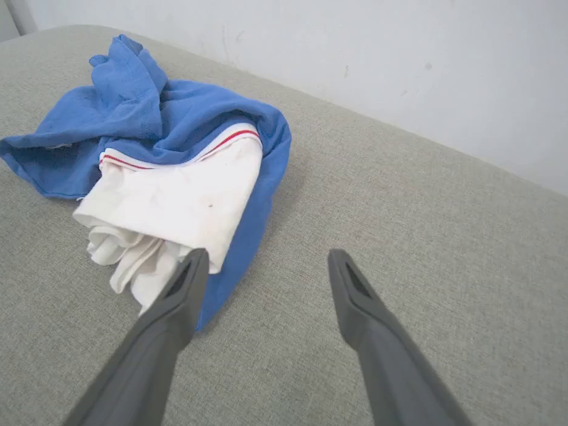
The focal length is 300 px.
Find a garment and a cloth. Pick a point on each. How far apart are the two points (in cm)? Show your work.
Garment: at (145, 115), depth ≈ 24.7 cm
Cloth: at (159, 211), depth ≈ 18.4 cm
Difference in the image plane ≈ 8.8 cm
Depth difference = 24.7 − 18.4 = 6.3 cm
Total distance = √(difference in the image plane² + depth difference²) = √(8.8² + 6.3²) = 10.8 cm
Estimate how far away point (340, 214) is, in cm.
25.5
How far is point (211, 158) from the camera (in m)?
0.221
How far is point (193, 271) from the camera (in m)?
0.094
